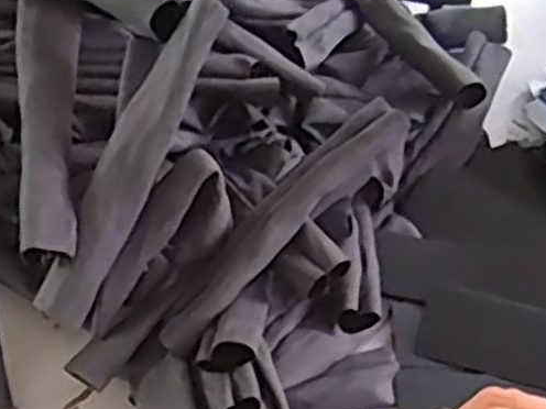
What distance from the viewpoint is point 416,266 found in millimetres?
567

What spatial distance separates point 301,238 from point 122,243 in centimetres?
10.8

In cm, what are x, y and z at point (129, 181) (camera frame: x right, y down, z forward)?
(-7.6, -1.2, 45.4)

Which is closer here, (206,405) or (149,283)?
(206,405)

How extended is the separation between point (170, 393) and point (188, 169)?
0.12 meters

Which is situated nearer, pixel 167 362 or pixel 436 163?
pixel 167 362

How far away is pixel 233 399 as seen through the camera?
45.2cm

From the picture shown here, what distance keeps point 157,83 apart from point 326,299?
171 mm

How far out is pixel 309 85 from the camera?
562 mm

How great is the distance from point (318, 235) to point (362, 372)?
87mm

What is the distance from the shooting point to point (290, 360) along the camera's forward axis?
1.677 ft

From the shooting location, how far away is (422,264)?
566 millimetres

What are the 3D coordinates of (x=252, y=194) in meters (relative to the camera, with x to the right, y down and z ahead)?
(-0.013, -0.006, 0.529)

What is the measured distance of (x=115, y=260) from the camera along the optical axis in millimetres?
460

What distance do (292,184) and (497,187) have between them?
178 millimetres

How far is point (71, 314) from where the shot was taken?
45.8 cm

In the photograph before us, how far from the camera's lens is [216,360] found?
1.495 feet

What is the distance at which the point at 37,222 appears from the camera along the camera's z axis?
436 millimetres

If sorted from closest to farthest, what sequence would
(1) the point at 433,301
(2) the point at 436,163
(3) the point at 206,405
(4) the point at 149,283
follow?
(3) the point at 206,405, (4) the point at 149,283, (1) the point at 433,301, (2) the point at 436,163

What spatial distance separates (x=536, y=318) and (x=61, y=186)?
0.30 metres

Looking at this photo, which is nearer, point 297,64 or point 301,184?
point 301,184

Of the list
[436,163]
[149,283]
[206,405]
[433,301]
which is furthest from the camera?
[436,163]

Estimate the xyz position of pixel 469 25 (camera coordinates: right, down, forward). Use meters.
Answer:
(0.158, -0.144, 0.701)
